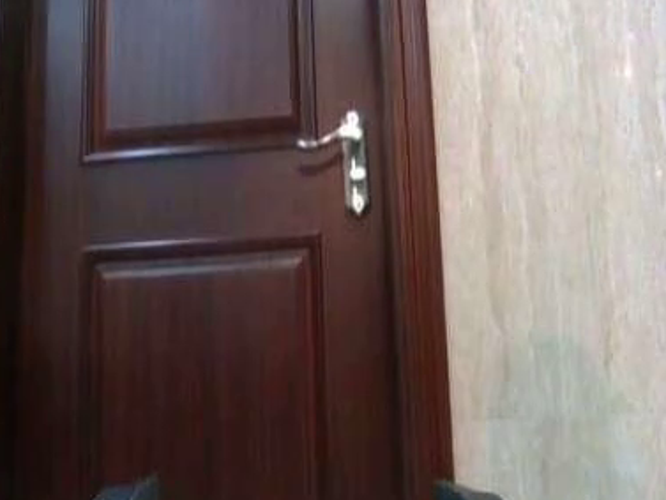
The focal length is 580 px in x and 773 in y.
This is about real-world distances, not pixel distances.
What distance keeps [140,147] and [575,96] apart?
0.770 metres

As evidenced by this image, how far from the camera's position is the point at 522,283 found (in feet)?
3.160

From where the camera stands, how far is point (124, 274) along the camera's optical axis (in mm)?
1048

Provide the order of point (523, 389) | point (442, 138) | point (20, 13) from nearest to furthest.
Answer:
point (523, 389) → point (442, 138) → point (20, 13)

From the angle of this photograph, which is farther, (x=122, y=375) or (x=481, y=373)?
(x=122, y=375)

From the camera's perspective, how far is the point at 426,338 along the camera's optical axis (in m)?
0.920

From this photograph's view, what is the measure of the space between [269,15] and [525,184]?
531 millimetres

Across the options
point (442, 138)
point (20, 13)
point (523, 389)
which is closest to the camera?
point (523, 389)

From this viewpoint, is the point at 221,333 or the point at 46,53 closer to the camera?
the point at 221,333

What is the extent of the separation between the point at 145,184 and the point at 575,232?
753 millimetres

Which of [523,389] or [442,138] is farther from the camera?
[442,138]

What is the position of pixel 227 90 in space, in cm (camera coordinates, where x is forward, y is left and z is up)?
(111.3, 20.6, 22.8)

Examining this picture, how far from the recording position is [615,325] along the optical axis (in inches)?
37.66

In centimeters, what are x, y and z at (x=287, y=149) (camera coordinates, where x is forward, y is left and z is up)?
(109.4, 8.9, 14.0)

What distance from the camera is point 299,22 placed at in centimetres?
113.8

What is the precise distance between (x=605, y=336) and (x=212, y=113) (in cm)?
73.5

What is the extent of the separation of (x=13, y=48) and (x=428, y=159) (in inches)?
31.01

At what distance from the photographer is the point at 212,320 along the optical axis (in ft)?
3.409

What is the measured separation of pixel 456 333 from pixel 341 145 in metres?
0.338

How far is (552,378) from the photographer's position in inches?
36.98

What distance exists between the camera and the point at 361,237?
1067 millimetres

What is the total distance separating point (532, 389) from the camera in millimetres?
935

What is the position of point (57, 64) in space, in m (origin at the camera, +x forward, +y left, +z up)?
(1.111, 0.547, 0.277)
